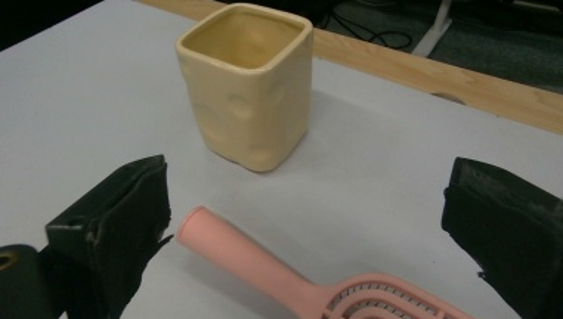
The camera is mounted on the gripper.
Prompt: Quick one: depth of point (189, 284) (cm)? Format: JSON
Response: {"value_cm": 22.7}

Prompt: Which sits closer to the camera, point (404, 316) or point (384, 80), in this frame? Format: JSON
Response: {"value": "point (404, 316)"}

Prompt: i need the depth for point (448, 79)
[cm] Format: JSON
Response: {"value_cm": 39.5}

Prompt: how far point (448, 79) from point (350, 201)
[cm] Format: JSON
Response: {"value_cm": 23.6}

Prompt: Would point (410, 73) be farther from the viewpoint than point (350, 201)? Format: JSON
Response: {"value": true}

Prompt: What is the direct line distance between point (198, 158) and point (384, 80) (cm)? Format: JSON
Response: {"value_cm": 22.3}

